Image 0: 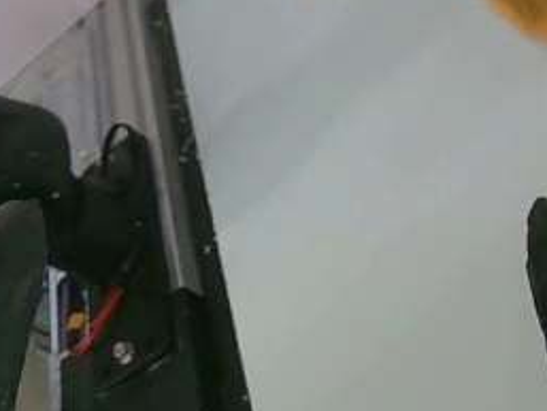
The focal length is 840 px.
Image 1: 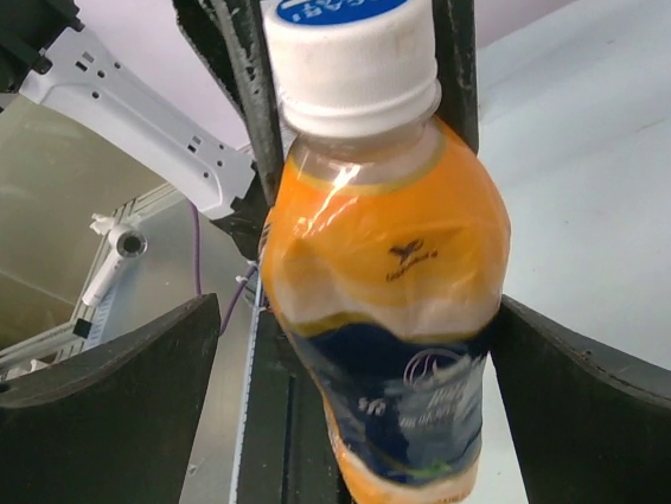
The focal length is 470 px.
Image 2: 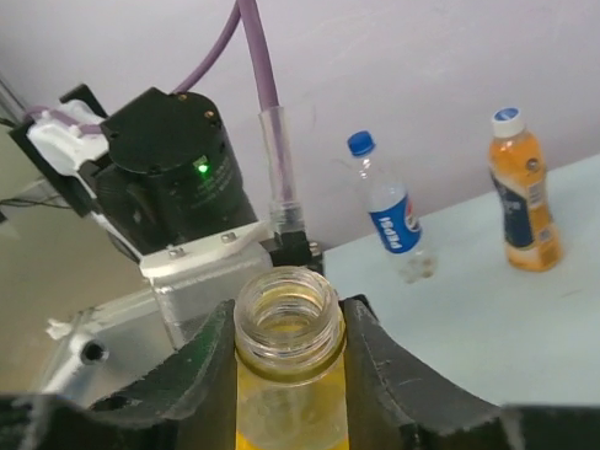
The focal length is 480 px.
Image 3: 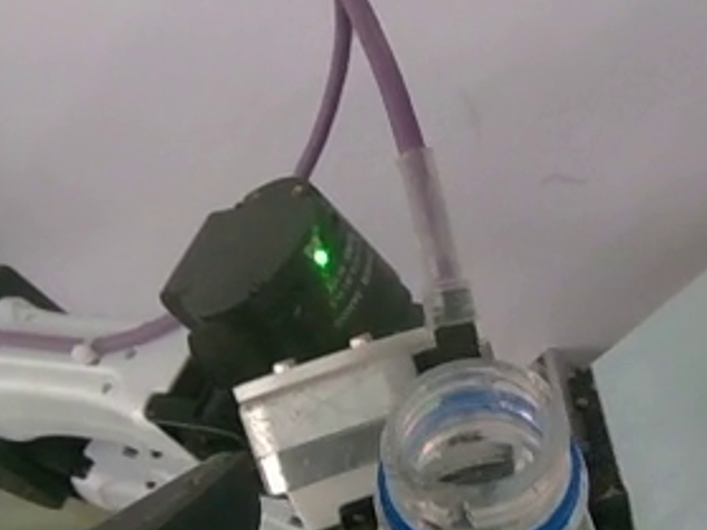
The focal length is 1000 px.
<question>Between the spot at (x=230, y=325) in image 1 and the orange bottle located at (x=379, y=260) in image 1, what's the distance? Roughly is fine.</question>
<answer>Around 22 inches.</answer>
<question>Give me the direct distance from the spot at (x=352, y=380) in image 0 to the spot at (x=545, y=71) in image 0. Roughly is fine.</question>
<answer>Around 8 inches.</answer>
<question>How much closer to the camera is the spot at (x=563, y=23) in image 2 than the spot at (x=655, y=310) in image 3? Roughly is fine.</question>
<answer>7 inches.</answer>
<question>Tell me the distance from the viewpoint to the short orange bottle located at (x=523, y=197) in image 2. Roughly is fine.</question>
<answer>Around 21 inches.</answer>
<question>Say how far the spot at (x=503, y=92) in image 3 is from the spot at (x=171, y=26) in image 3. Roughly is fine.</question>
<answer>Around 10 inches.</answer>
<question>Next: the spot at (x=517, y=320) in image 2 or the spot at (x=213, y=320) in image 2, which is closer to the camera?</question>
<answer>The spot at (x=213, y=320) in image 2.</answer>
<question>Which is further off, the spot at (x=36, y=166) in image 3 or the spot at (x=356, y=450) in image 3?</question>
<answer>The spot at (x=36, y=166) in image 3.</answer>
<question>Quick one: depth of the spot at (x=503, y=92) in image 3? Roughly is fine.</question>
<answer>Around 31 inches.</answer>
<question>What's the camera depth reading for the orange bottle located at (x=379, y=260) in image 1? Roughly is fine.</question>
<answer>Around 4 inches.</answer>
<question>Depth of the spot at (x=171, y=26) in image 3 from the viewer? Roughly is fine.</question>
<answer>Around 30 inches.</answer>
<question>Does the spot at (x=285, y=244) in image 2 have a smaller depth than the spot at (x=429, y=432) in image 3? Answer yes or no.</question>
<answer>No.</answer>
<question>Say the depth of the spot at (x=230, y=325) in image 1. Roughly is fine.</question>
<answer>Around 24 inches.</answer>
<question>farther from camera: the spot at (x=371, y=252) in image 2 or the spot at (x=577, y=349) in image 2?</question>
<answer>The spot at (x=371, y=252) in image 2.</answer>
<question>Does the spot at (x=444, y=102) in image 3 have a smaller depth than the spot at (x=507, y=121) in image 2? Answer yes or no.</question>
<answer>No.</answer>
